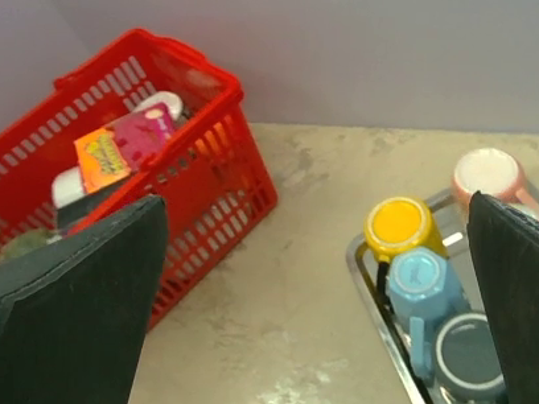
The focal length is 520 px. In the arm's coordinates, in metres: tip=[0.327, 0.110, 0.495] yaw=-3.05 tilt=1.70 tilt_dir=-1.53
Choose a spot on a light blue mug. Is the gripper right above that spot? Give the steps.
Light blue mug: at (426, 293)
Where the gripper would land: below the picture
Gap right in the picture ≈ -0.014 m
Gap up in the picture ≈ 0.178 m
Picture right, in the arm's axes = (cos(yaw), sin(yaw)) = (cos(-3.05), sin(-3.05)) = (-0.996, -0.091)
Picture up, in the arm's axes = (-sin(yaw), cos(yaw)) = (0.091, -0.996)
Move = gap right × picture right + gap up × picture up = -0.014 × (-0.996, -0.091) + 0.178 × (0.091, -0.996) = (0.030, -0.176) m
Target = tip + move = (0.327, 0.110) + (0.030, -0.176) = (0.357, -0.066) m
Length of the move = √(0.030² + (-0.176)²) = 0.179 m
Lined up (within 0.02 m)? 0.179 ≥ 0.02, so no
